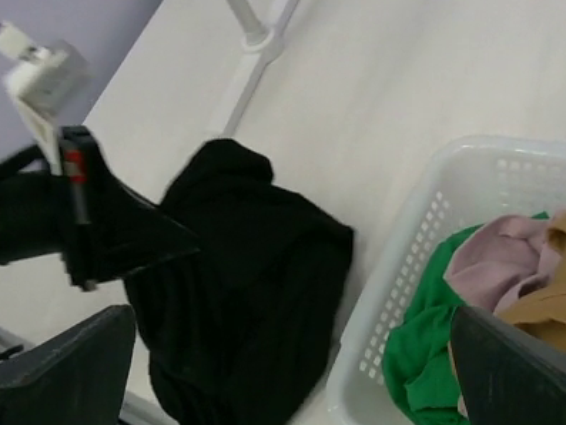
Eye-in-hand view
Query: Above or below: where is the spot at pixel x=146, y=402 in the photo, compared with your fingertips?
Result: Below.
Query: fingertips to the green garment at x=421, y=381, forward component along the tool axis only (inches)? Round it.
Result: 4 inches.
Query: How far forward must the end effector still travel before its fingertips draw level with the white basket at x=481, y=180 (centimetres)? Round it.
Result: 26 centimetres.
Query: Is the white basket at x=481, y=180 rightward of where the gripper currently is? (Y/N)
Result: Y.
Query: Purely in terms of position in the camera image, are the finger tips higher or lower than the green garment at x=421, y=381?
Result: Higher.
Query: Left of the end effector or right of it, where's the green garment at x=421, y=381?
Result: Right.
